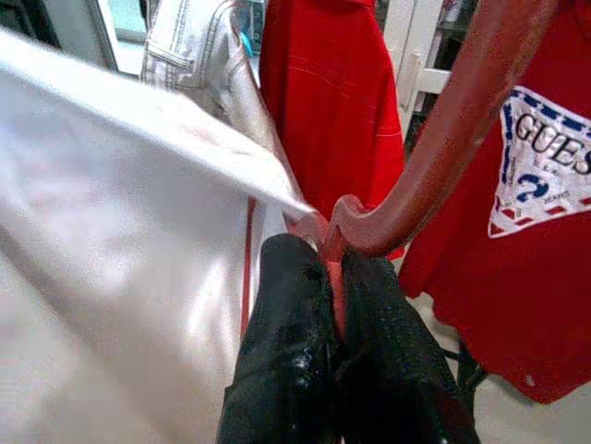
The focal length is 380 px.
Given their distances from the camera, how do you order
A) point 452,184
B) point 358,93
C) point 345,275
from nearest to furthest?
point 452,184 → point 345,275 → point 358,93

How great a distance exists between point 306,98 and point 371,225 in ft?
1.451

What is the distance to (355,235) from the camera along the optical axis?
6.9 centimetres

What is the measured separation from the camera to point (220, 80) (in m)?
0.424

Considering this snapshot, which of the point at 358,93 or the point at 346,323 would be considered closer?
the point at 346,323

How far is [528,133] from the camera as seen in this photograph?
48.9 cm

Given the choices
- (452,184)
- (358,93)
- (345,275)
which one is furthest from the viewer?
(358,93)

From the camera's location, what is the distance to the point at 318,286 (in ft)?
0.221

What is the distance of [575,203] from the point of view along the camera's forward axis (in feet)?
1.523

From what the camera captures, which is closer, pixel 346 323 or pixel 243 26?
pixel 346 323

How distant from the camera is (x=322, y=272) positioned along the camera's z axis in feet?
0.234

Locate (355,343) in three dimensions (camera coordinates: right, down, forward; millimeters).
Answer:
(11, 22, 64)

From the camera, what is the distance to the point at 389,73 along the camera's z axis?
349 mm

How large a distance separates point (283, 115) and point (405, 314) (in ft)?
1.644

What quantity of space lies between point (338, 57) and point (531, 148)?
0.971 feet

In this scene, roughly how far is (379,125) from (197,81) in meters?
0.223

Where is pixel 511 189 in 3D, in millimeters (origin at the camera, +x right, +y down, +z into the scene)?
(315, -42, 532)

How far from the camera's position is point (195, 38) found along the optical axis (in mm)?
395

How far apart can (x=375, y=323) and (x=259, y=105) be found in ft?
1.259

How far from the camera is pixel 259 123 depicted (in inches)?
16.49

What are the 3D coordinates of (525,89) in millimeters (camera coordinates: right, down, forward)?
(302, -168, 477)

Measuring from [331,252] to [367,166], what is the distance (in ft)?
1.062
